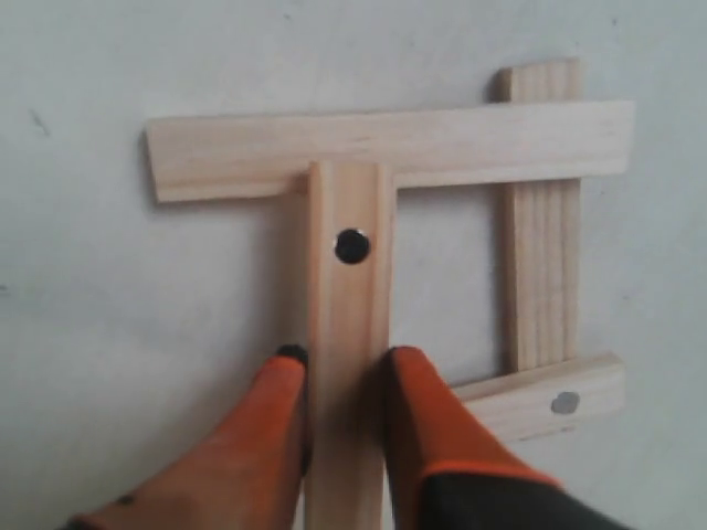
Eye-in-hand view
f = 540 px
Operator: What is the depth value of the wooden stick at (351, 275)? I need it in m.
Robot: Looks like 0.108 m.
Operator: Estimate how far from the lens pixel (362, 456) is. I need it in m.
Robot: I'd say 0.115 m.
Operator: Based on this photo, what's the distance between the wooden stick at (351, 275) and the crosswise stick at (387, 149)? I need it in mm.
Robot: roughly 32 mm
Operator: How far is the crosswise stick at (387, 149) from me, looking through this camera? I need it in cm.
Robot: Somewhere near 12.2 cm.
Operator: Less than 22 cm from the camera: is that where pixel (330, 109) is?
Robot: Yes.
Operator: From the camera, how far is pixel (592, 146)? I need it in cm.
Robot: Around 13.0 cm.
